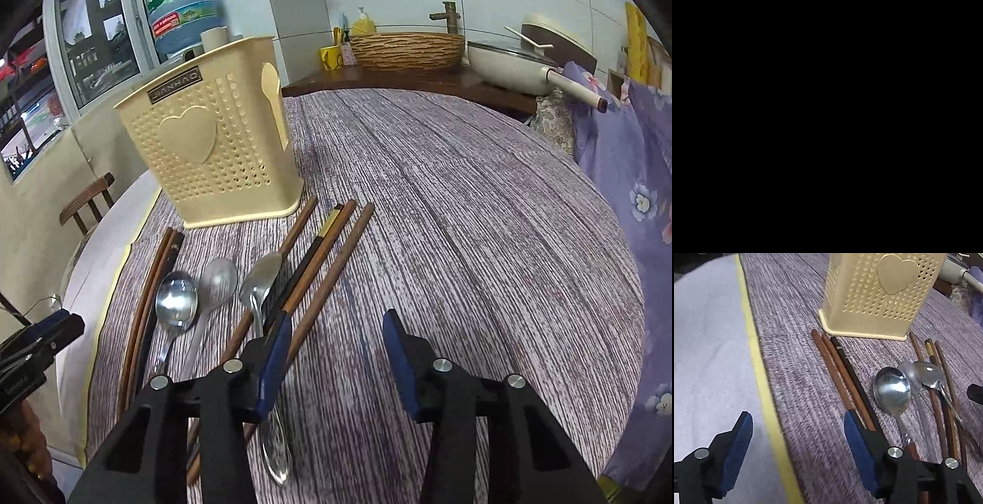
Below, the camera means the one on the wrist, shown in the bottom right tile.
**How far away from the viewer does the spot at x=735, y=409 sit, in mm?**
156 mm.

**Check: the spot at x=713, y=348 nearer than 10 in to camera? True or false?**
True.

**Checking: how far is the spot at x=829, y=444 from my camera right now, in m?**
0.158 m.

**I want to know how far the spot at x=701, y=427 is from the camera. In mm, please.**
136 mm.

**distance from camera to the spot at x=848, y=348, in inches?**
9.6 in.

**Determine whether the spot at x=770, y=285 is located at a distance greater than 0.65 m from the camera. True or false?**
False.

